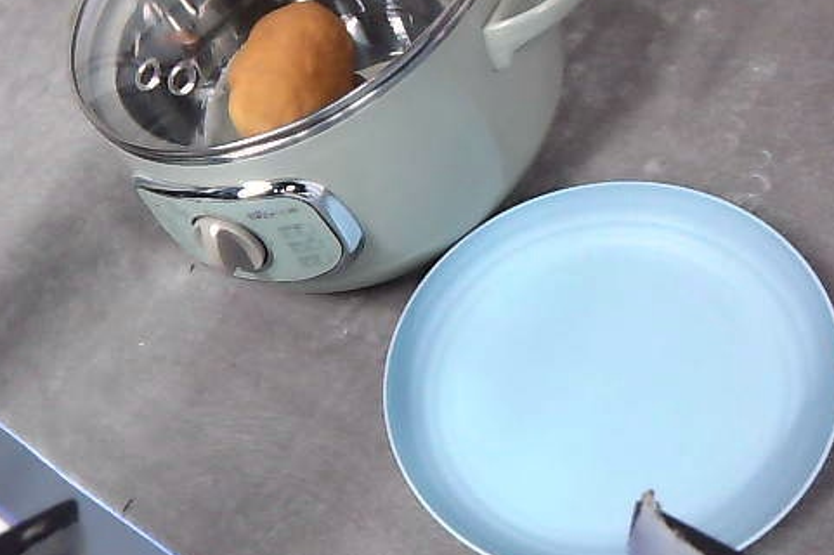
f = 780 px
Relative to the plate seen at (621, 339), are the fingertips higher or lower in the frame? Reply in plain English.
The fingertips are lower in the frame.
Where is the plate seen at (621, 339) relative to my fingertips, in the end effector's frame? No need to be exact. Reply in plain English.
Shift 13 centimeters right, 5 centimeters down and 24 centimeters forward.
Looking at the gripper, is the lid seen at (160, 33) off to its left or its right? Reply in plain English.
Left, no doubt.
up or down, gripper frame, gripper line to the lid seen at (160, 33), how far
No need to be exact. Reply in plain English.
Nudge it 9 centimeters up.
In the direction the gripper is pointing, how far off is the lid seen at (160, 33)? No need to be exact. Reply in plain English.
Approximately 38 centimeters.
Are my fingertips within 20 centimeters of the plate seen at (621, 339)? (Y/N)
N
